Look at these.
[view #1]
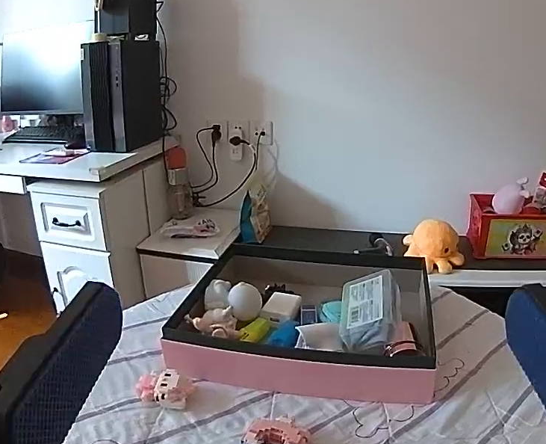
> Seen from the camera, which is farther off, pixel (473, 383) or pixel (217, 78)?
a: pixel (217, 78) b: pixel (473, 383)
a
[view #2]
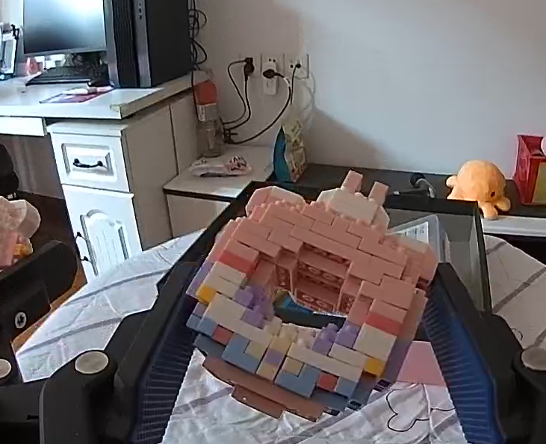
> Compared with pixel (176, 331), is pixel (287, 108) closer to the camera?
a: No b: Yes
a
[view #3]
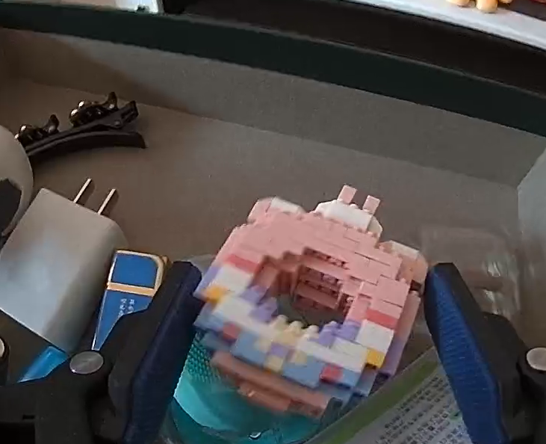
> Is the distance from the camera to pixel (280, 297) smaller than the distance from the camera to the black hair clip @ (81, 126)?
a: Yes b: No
a
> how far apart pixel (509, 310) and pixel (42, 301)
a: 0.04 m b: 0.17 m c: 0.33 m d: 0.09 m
b
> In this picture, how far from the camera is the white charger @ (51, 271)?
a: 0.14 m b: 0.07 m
a
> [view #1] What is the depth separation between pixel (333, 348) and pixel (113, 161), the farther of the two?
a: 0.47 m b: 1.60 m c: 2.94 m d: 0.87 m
d
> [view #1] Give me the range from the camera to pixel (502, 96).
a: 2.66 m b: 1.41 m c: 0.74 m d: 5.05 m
b
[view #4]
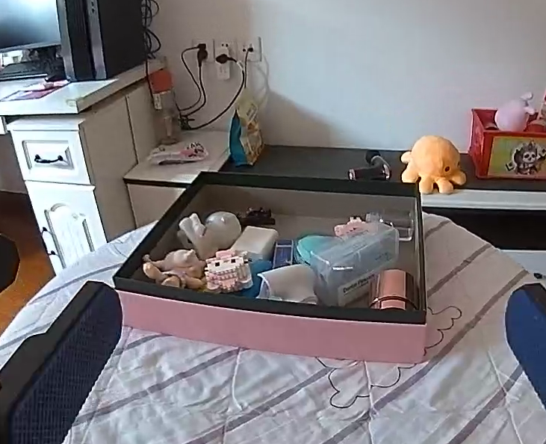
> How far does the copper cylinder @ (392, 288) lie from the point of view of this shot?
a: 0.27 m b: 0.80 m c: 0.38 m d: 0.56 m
c
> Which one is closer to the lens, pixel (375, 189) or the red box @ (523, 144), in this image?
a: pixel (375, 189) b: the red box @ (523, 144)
a
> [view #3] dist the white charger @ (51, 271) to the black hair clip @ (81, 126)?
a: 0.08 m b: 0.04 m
a
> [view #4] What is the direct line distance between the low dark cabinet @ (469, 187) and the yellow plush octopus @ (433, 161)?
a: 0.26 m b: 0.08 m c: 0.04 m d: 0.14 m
d
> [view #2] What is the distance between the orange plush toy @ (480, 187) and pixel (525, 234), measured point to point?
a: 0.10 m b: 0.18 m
b
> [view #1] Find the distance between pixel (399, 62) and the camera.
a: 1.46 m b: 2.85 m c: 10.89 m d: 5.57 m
a
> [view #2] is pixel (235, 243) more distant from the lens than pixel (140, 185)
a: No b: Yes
a
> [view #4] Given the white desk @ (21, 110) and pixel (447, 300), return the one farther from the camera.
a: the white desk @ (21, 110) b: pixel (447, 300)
a
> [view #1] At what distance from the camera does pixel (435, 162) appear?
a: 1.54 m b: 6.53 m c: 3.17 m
a
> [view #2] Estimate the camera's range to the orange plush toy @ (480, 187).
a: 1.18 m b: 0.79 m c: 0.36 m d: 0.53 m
a
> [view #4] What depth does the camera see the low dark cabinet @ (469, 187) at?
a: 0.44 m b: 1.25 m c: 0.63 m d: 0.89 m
b
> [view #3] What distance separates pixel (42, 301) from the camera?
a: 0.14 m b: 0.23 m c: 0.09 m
a
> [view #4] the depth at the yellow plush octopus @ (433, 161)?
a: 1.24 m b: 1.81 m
a
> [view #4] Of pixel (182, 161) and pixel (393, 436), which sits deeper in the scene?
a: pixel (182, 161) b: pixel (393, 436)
a
